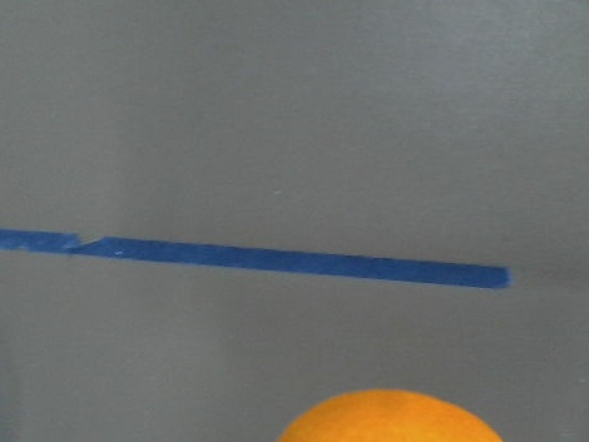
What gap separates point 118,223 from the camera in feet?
0.911

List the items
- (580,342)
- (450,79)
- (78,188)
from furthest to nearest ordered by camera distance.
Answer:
(78,188) → (450,79) → (580,342)

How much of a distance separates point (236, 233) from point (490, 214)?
115 mm

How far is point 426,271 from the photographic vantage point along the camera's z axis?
0.253 metres

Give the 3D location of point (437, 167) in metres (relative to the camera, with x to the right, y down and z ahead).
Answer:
(0.065, -0.024, 0.258)

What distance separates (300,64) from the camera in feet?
0.899

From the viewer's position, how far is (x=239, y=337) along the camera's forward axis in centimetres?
26.3

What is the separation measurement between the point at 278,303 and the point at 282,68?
0.359 ft

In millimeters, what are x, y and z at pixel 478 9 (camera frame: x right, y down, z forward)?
(84, -97, 264)

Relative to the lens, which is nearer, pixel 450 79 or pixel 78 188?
pixel 450 79

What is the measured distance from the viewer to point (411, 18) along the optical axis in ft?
0.880

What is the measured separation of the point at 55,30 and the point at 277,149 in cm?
12.5

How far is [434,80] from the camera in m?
0.263

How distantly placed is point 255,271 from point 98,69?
124mm

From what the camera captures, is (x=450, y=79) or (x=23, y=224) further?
(x=23, y=224)

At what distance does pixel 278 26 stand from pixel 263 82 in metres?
0.027

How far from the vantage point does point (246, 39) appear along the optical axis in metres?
0.279

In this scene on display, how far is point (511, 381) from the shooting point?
0.794 ft

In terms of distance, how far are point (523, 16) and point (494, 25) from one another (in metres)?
0.013

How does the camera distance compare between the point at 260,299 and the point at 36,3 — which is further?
the point at 36,3

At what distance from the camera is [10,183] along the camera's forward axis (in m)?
0.288

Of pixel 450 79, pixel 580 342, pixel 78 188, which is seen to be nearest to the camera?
pixel 580 342

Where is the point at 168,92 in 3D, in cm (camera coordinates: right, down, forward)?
(-5.9, -6.1, 28.2)
